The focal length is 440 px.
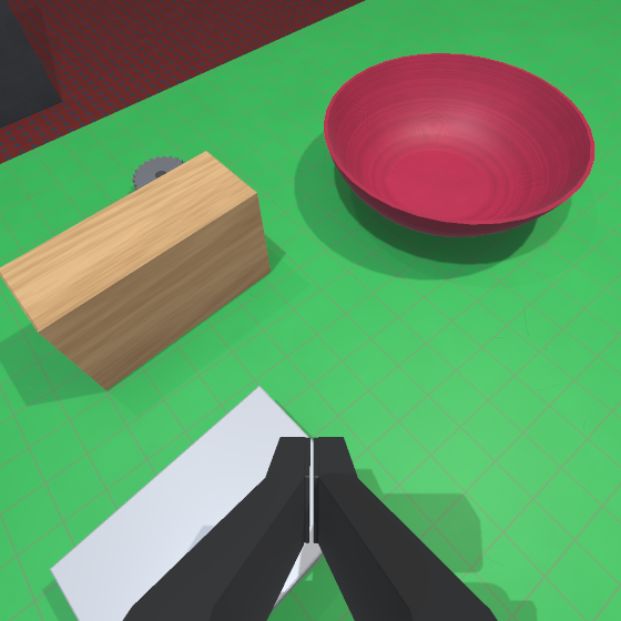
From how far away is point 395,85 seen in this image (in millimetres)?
379

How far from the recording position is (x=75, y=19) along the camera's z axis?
1.820 meters

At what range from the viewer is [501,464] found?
254 millimetres

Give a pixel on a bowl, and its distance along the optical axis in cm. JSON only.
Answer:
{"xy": [457, 143], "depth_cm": 39.0}

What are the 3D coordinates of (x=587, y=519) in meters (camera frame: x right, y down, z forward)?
(0.151, 0.114, 0.238)

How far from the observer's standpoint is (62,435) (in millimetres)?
269

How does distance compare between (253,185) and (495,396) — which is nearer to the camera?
(495,396)

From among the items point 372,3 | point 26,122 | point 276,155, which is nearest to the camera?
point 276,155

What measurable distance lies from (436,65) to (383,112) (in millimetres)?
58

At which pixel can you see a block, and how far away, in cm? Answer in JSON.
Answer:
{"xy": [143, 268], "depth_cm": 23.6}

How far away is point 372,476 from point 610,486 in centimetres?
13.4

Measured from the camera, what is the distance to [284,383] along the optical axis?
283mm

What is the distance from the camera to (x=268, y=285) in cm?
32.3

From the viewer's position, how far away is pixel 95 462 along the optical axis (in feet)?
0.852

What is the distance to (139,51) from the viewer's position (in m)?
1.680

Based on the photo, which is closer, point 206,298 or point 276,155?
point 206,298

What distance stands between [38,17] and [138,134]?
6.663 feet

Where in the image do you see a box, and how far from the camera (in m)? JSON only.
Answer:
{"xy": [180, 513], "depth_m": 0.207}

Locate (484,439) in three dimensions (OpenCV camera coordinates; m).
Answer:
(0.104, 0.077, 0.261)

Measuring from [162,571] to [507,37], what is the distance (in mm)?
593
